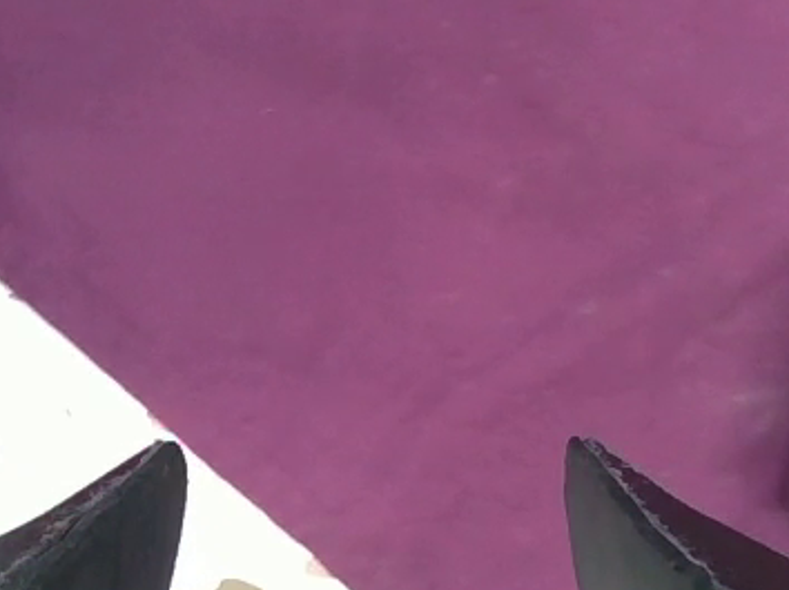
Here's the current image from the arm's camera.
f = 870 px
(1) The cloth near (437, 123): still ahead of the fingertips after they advance 16 centimetres in the direction they face?
[1] No
[2] Yes
Solution: 1
(2) lateral offset of the cloth near (437, 123) from the gripper fingers?
Solution: 1.2 centimetres right.
